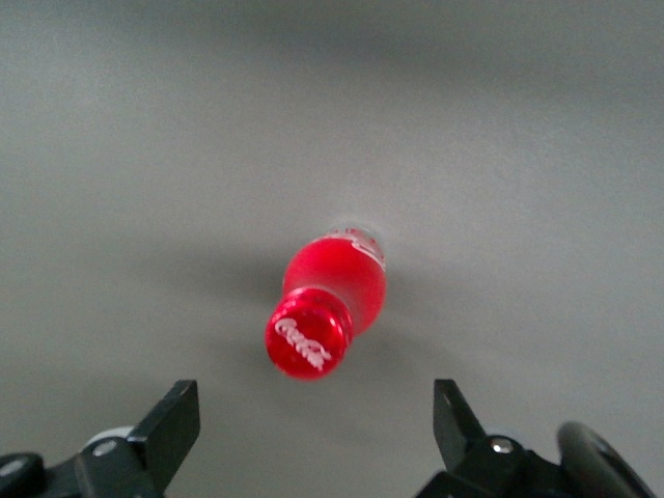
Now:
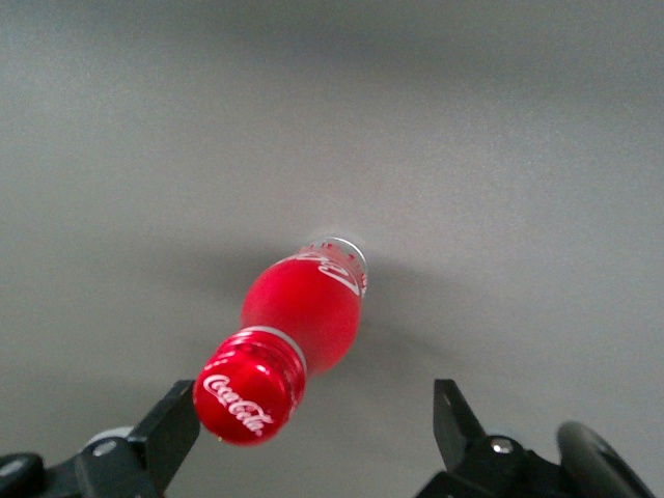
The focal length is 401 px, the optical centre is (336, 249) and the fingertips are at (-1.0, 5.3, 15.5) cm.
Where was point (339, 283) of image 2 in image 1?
[370, 258]
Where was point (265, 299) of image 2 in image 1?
[308, 268]
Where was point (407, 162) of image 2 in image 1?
[422, 156]
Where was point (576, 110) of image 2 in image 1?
[578, 109]
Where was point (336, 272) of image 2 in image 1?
[366, 249]
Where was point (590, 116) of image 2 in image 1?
[592, 115]
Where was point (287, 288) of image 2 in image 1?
[330, 258]
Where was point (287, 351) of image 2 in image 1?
[339, 303]
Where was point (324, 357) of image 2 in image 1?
[361, 317]
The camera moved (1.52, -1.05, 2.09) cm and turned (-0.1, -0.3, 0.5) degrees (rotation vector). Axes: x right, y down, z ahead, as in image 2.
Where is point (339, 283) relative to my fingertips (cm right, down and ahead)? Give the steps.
In image 1: (370, 258)
Lens distortion: small
Corrected for the turn = (370, 258) rotated by (0.1, 0.3, -0.5) degrees = (372, 257)
Parallax in x = 372 - 339 = 33 px
Pixels from centre = 372 - 336 = 36 px
Depth = (focal length × move right - pixels from centre × move ahead) / parallax = (401 × 1.52 - 36 × 2.09) / 33 = (609.52 - 75.24) / 33 = 534.28 / 33 = 16.2 cm
Right of the camera = (x - centre x) × depth / focal length = (339 - 336) × 16.2 / 401 = 0.1 cm
Down from the camera = (y - centre y) × depth / focal length = (283 - 249) × 16.2 / 401 = 1.4 cm
Offset = (right, down, depth) - fingertips = (0.1, 1.4, 16.2) - (-1.0, 5.3, 15.5) = (1.1, -3.9, 0.7) cm
Would the fingertips close on that exact spot? no
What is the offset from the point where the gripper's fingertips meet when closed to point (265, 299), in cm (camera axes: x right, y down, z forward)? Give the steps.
In image 1: (308, 268)
Lens distortion: small
Corrected for the turn = (308, 268) rotated by (0.1, 0.3, -0.5) degrees = (310, 268)
Parallax in x = 310 - 265 = 45 px
Pixels from centre = 310 - 336 = -26 px
Depth = (focal length × move right - pixels from centre × move ahead) / parallax = (401 × 1.52 - (-26) × 2.09) / 45 = (609.52 - (-54.34)) / 45 = 663.86 / 45 = 14.8 cm
Right of the camera = (x - centre x) × depth / focal length = (265 - 336) × 14.8 / 401 = -2.6 cm
Down from the camera = (y - centre y) × depth / focal length = (299 - 249) × 14.8 / 401 = 1.8 cm
Offset = (right, down, depth) - fingertips = (-2.6, 1.8, 14.8) - (-1.0, 5.3, 15.5) = (-1.6, -3.5, -0.7) cm
Would the fingertips close on that exact spot? no
